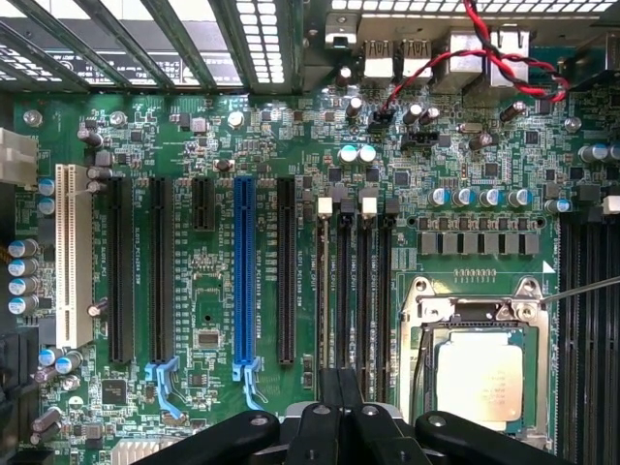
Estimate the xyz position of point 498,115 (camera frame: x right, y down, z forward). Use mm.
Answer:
(97, -62, 194)

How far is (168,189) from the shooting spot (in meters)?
0.18

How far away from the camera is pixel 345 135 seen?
19.3 cm

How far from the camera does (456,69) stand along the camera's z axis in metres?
0.17

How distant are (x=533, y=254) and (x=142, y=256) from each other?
0.20m

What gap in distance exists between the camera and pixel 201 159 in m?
0.19

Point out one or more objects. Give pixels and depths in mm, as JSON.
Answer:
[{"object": "square metal processor socket", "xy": [478, 373], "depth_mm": 187}]

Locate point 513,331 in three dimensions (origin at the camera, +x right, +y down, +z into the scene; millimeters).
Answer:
(103, 48, 191)

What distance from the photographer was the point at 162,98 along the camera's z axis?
0.623 ft

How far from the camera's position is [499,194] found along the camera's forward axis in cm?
18.6

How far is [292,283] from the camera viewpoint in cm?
19.0

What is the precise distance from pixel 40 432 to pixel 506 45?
10.98 inches

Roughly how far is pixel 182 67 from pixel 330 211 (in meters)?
0.11

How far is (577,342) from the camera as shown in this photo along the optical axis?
0.637 ft

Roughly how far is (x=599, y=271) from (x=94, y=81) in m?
0.27
